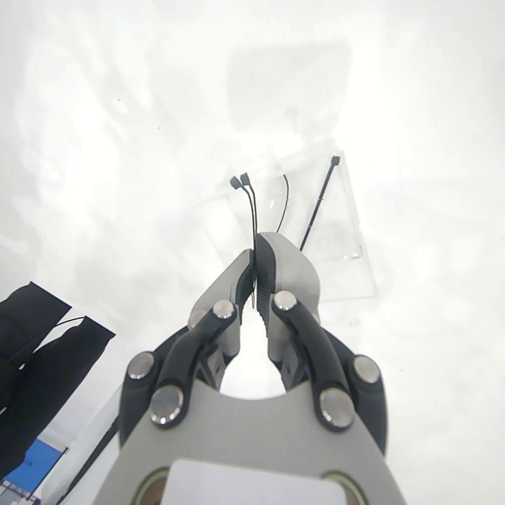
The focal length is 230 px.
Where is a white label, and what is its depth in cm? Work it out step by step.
Position in the image: (204, 494)
Edge pixels: (163, 493), (344, 493)
Apparent span = 344 - 163 = 181 px
Physical span ≈ 3.5 cm
Depth = focal length × physical span / apparent span = 230 × 3.5 / 181 = 4.4 cm
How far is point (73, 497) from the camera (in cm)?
29.1
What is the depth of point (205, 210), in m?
0.187
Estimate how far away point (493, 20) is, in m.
0.097
